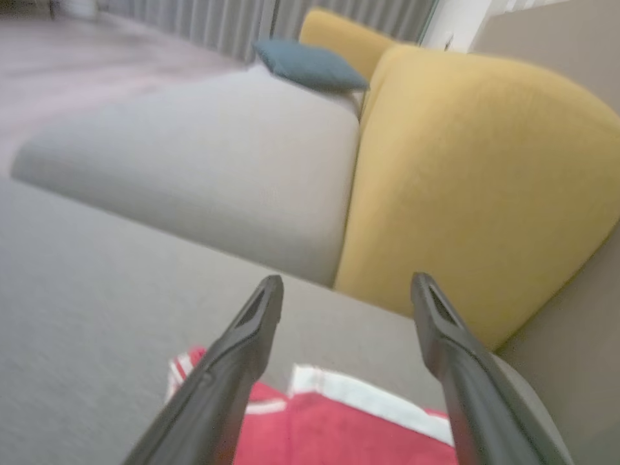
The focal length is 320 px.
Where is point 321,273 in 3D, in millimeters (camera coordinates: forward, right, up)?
(568, 21, -74)

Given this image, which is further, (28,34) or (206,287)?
(28,34)

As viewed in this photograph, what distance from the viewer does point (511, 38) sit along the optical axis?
1027 mm

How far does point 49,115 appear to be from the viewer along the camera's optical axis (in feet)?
4.35

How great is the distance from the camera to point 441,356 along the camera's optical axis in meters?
0.08

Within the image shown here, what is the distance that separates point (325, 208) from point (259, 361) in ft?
1.85

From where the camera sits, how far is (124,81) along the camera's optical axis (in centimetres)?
190.2

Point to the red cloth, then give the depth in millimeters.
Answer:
(328, 426), 166 millimeters

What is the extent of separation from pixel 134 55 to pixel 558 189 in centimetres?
280.1

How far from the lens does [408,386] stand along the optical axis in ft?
0.99

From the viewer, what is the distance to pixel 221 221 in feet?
1.75

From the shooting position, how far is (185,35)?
3.52m

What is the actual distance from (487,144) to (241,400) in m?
0.39

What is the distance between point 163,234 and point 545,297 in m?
0.54

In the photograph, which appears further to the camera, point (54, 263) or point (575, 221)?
point (575, 221)

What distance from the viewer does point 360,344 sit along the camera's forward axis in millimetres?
332

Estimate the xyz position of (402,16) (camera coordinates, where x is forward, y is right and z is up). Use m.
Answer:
(3.124, 0.897, 2.088)

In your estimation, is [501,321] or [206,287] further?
[501,321]
